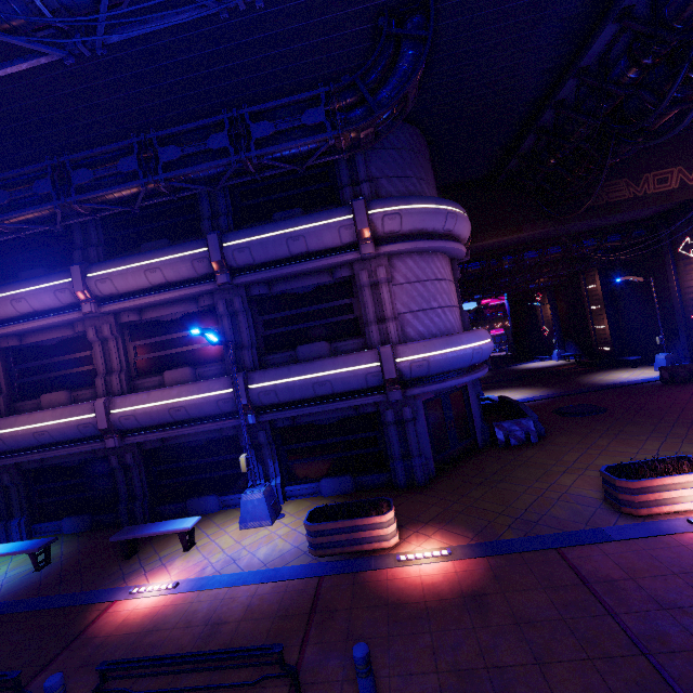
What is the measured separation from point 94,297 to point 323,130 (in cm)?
952

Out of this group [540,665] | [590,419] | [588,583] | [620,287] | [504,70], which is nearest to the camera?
[540,665]

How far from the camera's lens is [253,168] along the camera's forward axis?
927 centimetres

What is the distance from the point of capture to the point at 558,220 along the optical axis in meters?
17.7

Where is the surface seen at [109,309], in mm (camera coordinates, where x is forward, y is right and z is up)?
(12078, -8247, 1302)

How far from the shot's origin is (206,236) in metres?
11.3

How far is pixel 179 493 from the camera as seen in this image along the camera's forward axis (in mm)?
12852

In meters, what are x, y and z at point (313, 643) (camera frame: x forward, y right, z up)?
(5.91, -0.56, -5.07)

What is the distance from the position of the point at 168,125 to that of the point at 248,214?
3.40m

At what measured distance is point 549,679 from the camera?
4625mm

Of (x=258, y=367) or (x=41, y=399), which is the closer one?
(x=258, y=367)

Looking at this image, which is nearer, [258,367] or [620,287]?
[258,367]

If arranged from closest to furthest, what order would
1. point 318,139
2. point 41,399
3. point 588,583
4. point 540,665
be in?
point 540,665
point 588,583
point 318,139
point 41,399

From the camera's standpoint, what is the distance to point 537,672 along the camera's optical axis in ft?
15.5

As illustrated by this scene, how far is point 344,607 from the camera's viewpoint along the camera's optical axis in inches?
260

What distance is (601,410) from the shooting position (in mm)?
15539

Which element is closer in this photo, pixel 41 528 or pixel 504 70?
pixel 504 70

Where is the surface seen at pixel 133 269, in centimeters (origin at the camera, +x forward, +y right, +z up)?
(1158, -711, 259)

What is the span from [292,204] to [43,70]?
686 cm

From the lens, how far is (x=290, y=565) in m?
8.27

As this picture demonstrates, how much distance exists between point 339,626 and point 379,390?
248 inches

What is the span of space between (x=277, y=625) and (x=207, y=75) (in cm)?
1295

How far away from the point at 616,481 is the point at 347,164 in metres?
11.7
